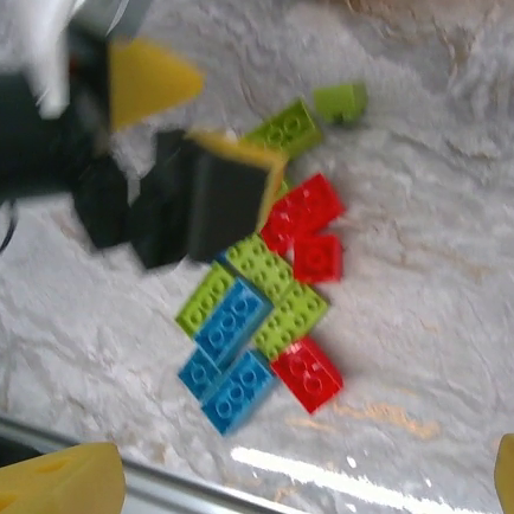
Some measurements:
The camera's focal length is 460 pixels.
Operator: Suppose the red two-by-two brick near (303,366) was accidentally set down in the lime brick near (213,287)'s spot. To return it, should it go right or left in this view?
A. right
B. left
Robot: A. right
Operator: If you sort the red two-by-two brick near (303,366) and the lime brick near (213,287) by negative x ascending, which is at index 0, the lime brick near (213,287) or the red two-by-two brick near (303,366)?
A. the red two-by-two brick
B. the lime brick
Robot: A. the red two-by-two brick
